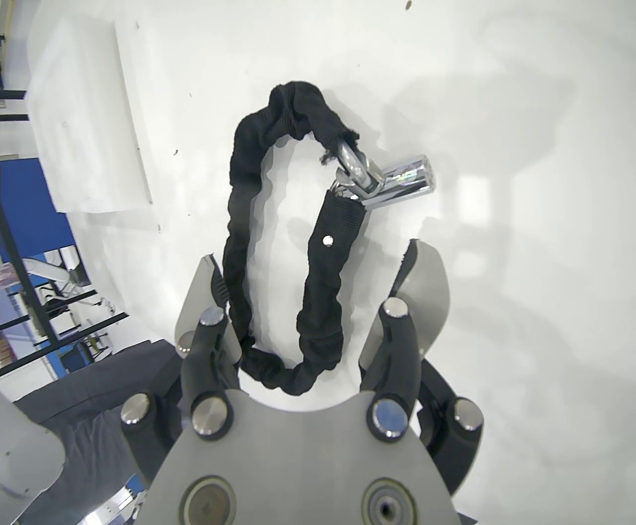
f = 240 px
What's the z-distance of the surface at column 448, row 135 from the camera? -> Around 111 mm.
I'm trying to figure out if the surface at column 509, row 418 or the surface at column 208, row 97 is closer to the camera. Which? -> The surface at column 509, row 418.
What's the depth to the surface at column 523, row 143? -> Around 96 mm.
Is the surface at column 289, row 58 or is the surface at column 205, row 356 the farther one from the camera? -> The surface at column 289, row 58.
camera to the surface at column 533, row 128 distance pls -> Around 92 mm.
